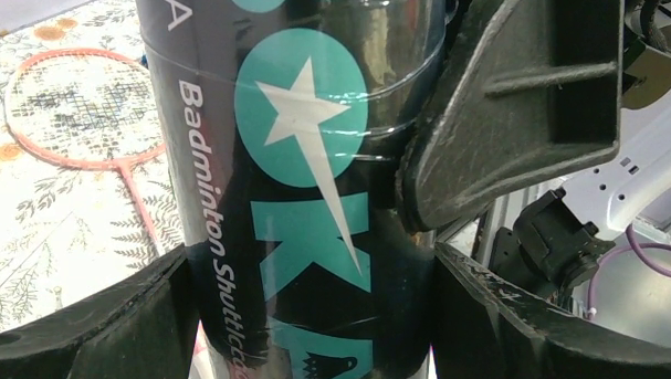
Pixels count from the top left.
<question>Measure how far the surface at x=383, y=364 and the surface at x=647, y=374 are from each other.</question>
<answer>approximately 7.5 cm</answer>
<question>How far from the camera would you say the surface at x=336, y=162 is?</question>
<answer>approximately 9.0 cm</answer>
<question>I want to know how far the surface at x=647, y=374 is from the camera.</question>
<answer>approximately 4.5 cm</answer>
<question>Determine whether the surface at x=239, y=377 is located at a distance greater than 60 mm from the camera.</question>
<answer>yes</answer>
